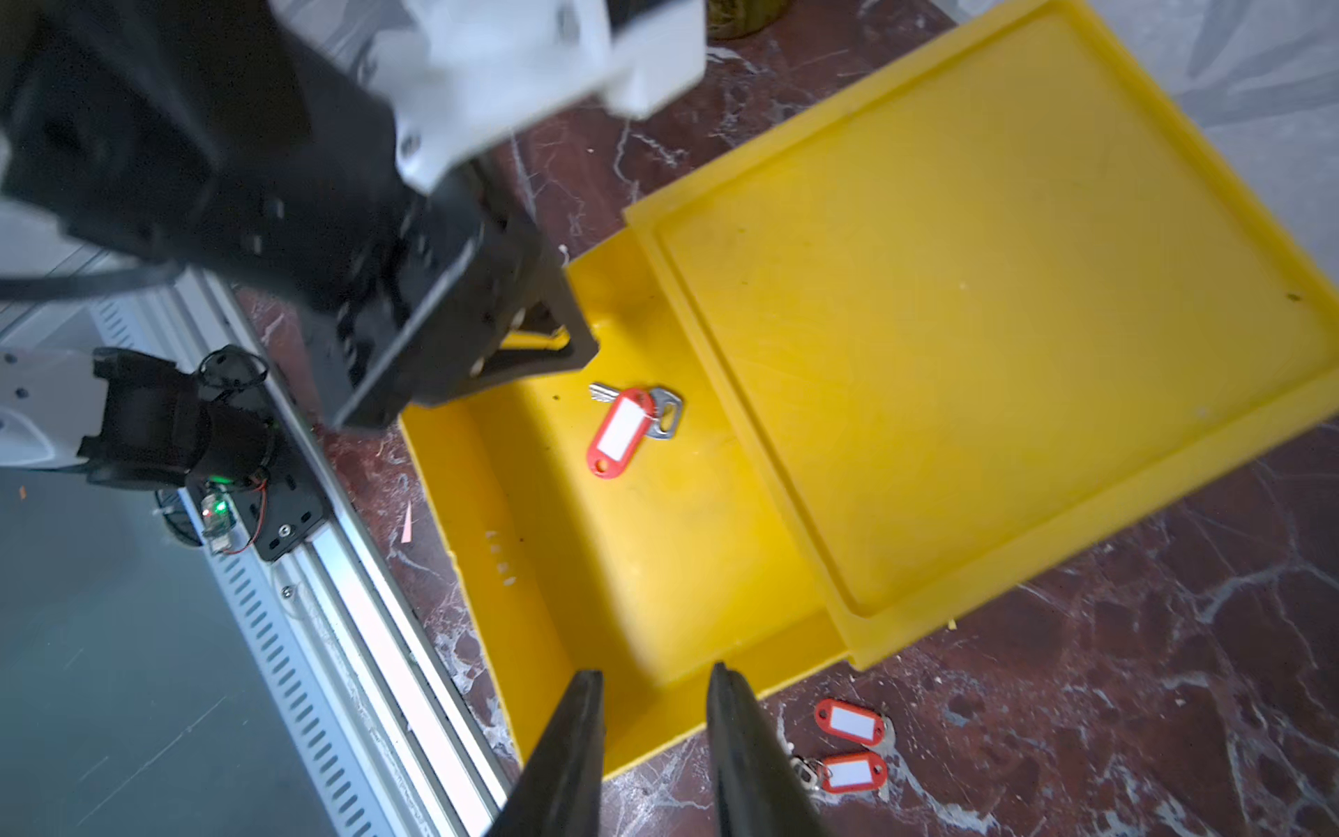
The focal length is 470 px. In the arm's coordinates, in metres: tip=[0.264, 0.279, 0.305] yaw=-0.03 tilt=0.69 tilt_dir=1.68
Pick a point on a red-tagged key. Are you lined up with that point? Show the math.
Red-tagged key: at (630, 416)
Where the gripper would land if lowered straight down: (690, 596)
Error right in the picture: about -0.032 m
Error up in the picture: about 0.086 m
Picture right, in the arm's axes = (cos(yaw), sin(yaw)) = (cos(-0.03), sin(-0.03)) = (1.000, -0.030)
Picture up, in the arm's axes = (-sin(yaw), cos(yaw)) = (0.030, 1.000)
Move = error right * picture right + error up * picture up = -0.032 * (1.000, -0.030) + 0.086 * (0.030, 1.000) = (-0.029, 0.087) m
Target = tip + move = (0.264, 0.279) + (-0.029, 0.087) = (0.235, 0.366) m
Length of the move = sqrt((-0.029)^2 + 0.087^2) = 0.092 m
Lined up (within 0.02 m)? 0.092 >= 0.02, so no
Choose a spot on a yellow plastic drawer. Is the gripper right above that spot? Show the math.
Yellow plastic drawer: at (978, 318)
Where the gripper would land if lowered straight down: (690, 596)
Error right in the picture: about 0.112 m
Error up in the picture: about 0.103 m
Picture right, in the arm's axes = (cos(yaw), sin(yaw)) = (cos(-0.03), sin(-0.03)) = (1.000, -0.030)
Picture up, in the arm's axes = (-sin(yaw), cos(yaw)) = (0.030, 1.000)
Move = error right * picture right + error up * picture up = 0.112 * (1.000, -0.030) + 0.103 * (0.030, 1.000) = (0.115, 0.100) m
Target = tip + move = (0.264, 0.279) + (0.115, 0.100) = (0.379, 0.379) m
Length of the move = sqrt(0.115^2 + 0.100^2) = 0.152 m
Lined up (within 0.02 m)? 0.152 >= 0.02, so no
